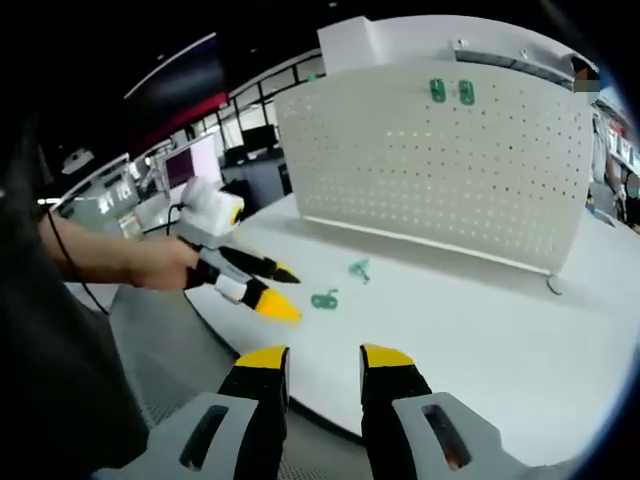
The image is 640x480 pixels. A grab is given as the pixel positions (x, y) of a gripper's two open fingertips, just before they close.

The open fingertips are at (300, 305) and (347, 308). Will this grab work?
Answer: No

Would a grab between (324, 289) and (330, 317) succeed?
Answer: Yes

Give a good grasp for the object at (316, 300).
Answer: [[318, 315], [330, 291]]

